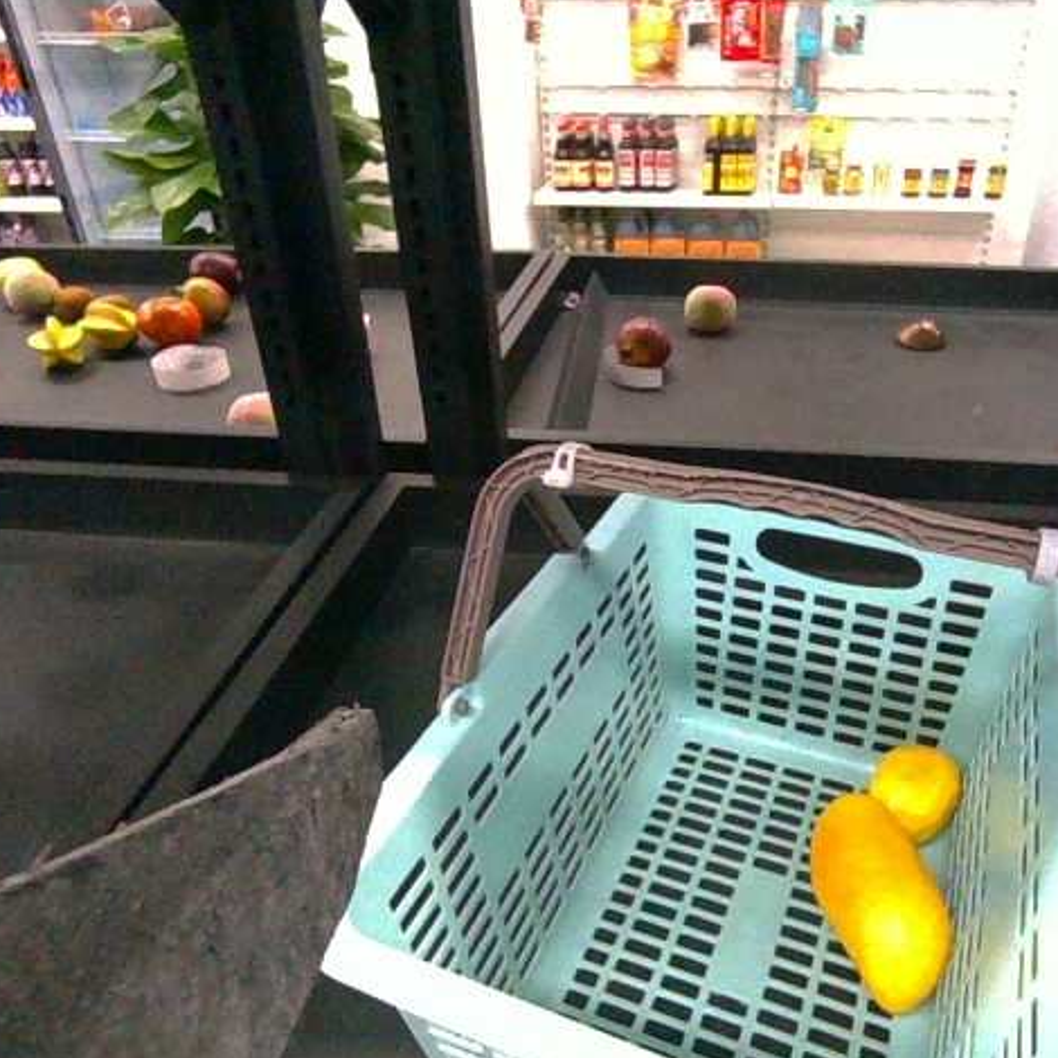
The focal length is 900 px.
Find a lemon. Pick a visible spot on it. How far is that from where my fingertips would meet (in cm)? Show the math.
Where the fingertips would meet: at (738, 704), depth ≈ 10.2 cm
Lemon: at (917, 791), depth ≈ 56.7 cm
Forward = object depth − fingertip depth = 56.7 − 10.2 = 46.5 cm
Right of the fingertips ≈ 16.0 cm
Down from the fingertips ≈ 14.0 cm
Distance = √(forward² + right² + down²) = √(46.5² + 16.0² + 14.0²) = 51.1 cm
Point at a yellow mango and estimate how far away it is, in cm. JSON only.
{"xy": [879, 901], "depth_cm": 49.5}
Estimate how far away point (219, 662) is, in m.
0.655
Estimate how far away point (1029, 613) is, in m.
0.544
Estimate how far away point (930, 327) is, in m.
1.456
